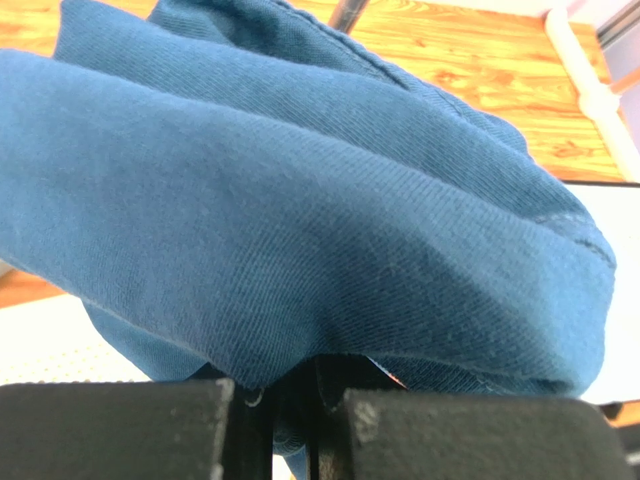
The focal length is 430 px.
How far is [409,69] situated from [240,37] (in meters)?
0.645

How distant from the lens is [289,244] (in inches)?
3.01

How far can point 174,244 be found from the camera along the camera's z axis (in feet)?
0.262

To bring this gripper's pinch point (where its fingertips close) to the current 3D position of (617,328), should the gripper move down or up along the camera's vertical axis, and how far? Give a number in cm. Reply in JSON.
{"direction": "down", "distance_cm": 8.8}

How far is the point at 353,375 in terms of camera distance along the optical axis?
79 mm

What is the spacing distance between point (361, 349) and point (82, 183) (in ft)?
0.215

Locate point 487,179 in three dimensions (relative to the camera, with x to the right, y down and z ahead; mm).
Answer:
(34, -12, 89)

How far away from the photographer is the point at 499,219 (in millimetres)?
82

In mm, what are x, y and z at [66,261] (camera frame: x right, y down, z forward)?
(-54, 4, 89)

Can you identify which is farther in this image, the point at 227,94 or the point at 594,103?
the point at 594,103

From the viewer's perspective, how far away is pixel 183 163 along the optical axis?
0.263 ft

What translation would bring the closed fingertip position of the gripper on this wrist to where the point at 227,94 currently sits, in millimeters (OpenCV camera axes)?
(-12, -53, -54)

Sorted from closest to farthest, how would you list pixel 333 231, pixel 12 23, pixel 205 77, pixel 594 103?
pixel 333 231 → pixel 205 77 → pixel 12 23 → pixel 594 103

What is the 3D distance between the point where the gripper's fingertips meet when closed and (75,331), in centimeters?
39.3

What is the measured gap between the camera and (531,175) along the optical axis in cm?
9.2

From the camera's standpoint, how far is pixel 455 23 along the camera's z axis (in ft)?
2.491

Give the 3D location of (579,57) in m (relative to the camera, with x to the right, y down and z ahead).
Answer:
(0.463, -0.329, 0.798)

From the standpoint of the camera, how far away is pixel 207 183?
79mm

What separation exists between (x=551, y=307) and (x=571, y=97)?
85.5cm

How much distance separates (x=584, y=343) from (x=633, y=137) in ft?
3.050

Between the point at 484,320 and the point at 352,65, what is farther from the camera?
the point at 352,65

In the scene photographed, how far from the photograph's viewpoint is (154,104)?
8.7 centimetres

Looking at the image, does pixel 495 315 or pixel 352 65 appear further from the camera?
pixel 352 65

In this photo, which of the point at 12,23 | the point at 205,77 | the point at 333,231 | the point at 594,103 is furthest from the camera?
the point at 594,103

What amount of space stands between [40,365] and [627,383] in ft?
2.345

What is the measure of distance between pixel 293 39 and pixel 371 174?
0.173ft

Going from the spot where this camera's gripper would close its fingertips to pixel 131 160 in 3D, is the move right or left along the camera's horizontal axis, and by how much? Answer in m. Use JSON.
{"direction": "left", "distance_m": 0.028}
